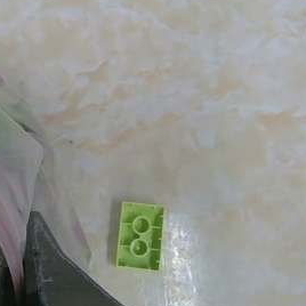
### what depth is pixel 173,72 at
41.0cm.

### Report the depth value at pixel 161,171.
39.5cm.

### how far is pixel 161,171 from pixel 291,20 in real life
16.4cm.

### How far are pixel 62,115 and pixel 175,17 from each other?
12.3cm.

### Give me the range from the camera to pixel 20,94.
38.7cm.

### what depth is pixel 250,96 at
41.6cm.

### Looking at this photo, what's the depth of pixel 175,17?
41.8cm.

